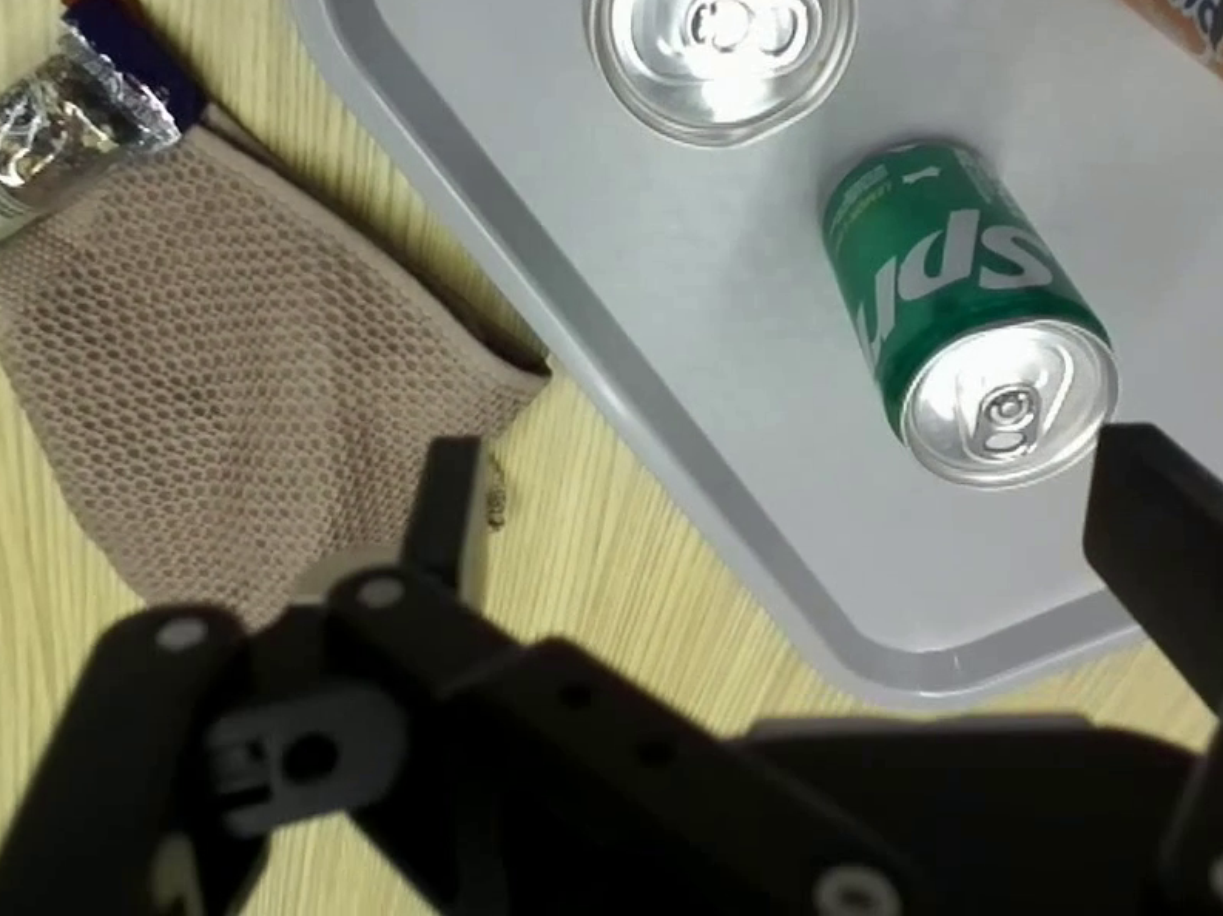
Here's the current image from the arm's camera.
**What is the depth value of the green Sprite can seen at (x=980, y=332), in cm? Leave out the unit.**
26.8

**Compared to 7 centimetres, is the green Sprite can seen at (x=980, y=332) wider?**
no

